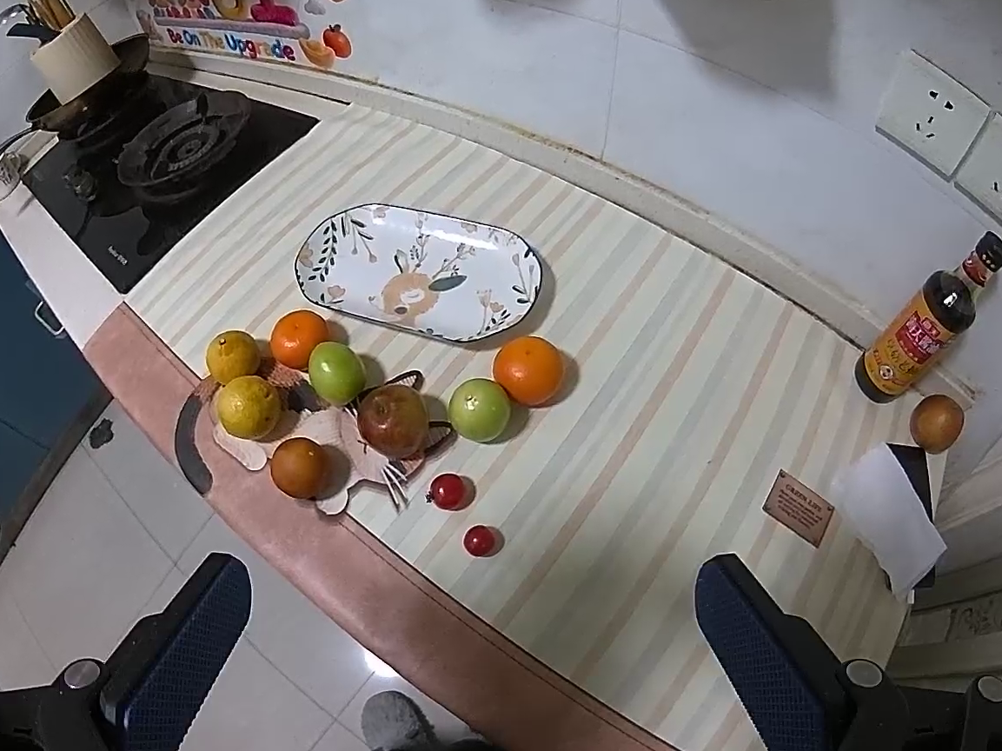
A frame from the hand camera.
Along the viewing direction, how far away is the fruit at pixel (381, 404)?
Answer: The distance between the lens and the fruit at pixel (381, 404) is 46.4 cm.
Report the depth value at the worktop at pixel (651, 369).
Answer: The camera is separated from the worktop at pixel (651, 369) by 52.4 cm.
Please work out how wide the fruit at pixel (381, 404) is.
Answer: The fruit at pixel (381, 404) has a width of 6.6 cm.
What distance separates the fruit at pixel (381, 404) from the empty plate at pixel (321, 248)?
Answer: From the fruit at pixel (381, 404) to the empty plate at pixel (321, 248) it is 24.9 cm.
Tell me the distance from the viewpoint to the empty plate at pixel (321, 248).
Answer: The empty plate at pixel (321, 248) has a depth from the camera of 59.8 cm.
